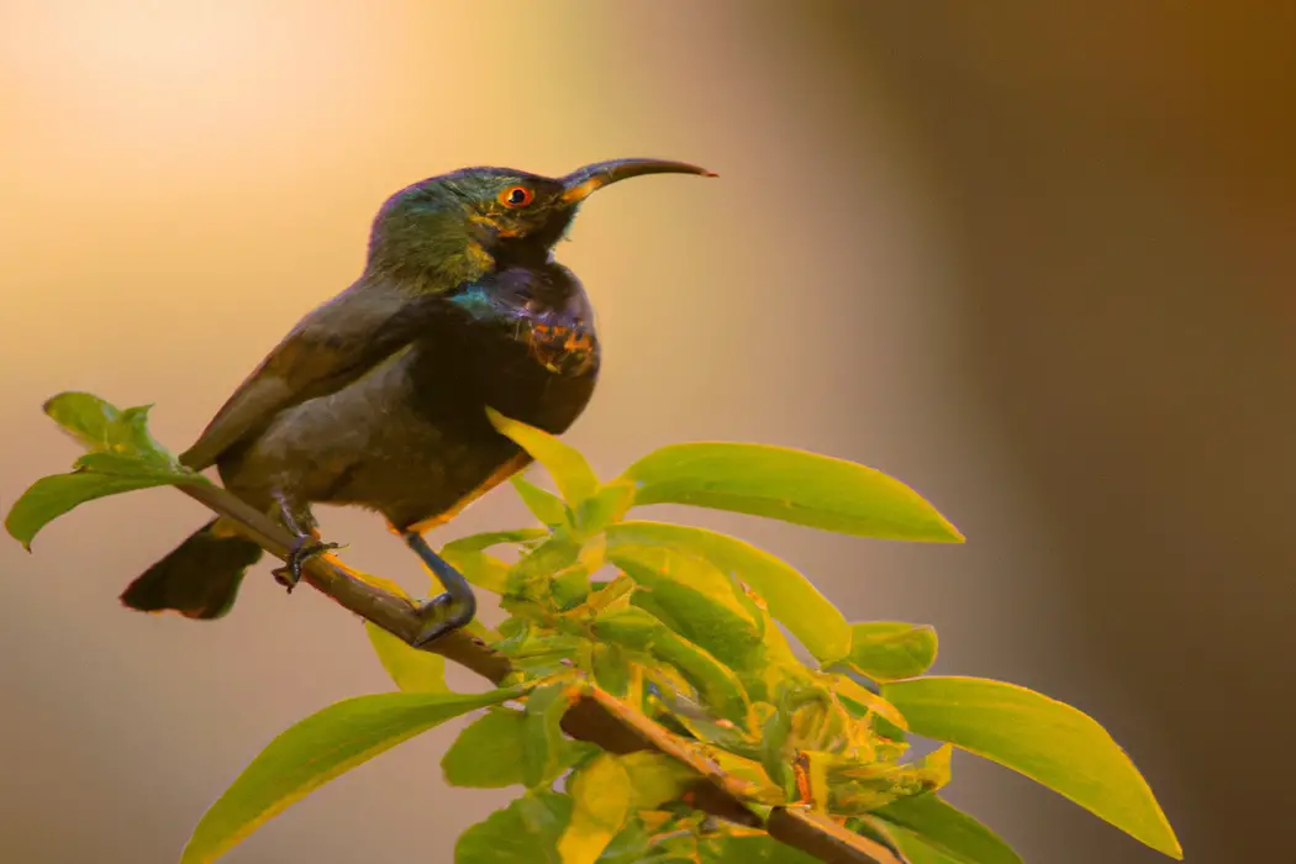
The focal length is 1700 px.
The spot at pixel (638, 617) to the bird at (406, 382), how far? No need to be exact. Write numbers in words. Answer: seven centimetres
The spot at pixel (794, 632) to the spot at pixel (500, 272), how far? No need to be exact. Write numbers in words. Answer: nine centimetres
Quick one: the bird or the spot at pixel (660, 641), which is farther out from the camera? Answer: the bird
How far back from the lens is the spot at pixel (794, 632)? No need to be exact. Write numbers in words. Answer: twenty-one centimetres
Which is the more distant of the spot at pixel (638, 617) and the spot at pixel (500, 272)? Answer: the spot at pixel (500, 272)
